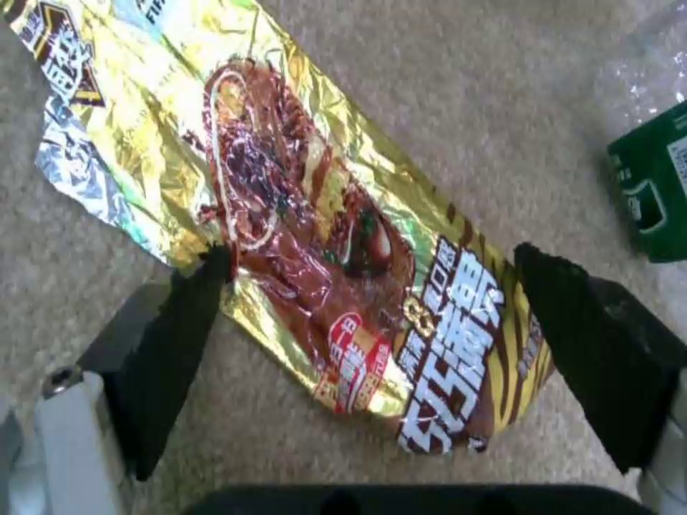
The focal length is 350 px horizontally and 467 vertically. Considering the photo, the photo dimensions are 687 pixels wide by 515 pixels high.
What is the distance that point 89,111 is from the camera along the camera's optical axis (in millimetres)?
110

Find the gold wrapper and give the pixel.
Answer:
(308, 237)

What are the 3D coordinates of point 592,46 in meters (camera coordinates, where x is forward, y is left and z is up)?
(0.194, -0.138, 0.088)

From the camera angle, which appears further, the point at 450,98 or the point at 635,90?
the point at 635,90

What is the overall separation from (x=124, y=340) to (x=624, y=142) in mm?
217

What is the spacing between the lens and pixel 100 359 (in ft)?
0.243

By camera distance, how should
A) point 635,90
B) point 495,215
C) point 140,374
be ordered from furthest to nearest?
point 635,90 > point 495,215 > point 140,374

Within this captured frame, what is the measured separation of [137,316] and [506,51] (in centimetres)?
17.5

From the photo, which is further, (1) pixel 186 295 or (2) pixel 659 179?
(2) pixel 659 179

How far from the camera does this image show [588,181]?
168 mm

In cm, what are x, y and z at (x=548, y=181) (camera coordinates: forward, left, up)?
(16.1, -9.4, 2.6)

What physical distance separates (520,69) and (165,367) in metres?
0.177

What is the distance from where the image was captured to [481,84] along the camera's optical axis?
0.526 feet

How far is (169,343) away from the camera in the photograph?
3.46 inches

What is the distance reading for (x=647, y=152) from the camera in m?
0.167

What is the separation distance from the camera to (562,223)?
159 millimetres

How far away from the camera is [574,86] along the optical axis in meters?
0.180

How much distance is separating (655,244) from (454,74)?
0.114 meters
